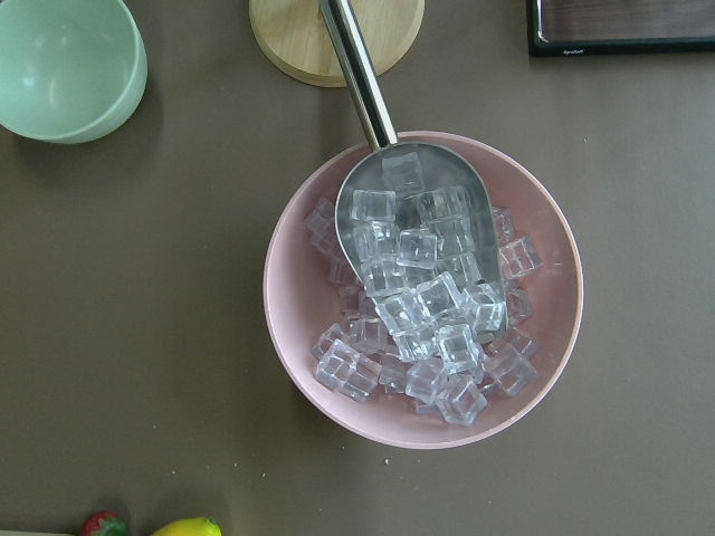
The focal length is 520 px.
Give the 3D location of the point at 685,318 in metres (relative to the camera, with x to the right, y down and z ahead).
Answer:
(0.255, 0.041, 0.403)

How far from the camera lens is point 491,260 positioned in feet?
1.072

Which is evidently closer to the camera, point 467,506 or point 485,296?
point 485,296

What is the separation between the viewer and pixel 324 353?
1.177ft

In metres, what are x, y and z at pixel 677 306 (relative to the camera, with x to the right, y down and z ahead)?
(0.250, 0.032, 0.405)

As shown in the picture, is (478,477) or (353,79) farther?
(478,477)

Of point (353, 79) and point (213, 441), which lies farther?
point (213, 441)

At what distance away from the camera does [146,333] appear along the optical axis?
1.406 feet

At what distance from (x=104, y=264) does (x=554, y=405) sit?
38.6cm

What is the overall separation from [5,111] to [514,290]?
0.419 m

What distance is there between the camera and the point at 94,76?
446mm

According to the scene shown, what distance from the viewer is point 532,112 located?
0.429 meters

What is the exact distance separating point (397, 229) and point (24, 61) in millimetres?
351

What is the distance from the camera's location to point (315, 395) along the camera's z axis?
1.064 feet

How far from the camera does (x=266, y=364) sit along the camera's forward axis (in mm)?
420

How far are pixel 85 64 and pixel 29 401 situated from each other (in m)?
0.290

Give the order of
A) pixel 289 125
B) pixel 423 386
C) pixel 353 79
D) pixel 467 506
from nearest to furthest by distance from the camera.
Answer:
pixel 353 79, pixel 423 386, pixel 467 506, pixel 289 125

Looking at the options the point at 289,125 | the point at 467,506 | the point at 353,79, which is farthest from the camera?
the point at 289,125

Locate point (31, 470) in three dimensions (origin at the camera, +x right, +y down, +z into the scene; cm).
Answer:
(-26.8, 16.8, 42.2)

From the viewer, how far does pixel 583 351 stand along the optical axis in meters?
0.405

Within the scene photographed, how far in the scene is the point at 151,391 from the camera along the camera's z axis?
1.388 feet

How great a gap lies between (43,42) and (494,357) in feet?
1.460

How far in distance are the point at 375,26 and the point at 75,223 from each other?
306 millimetres
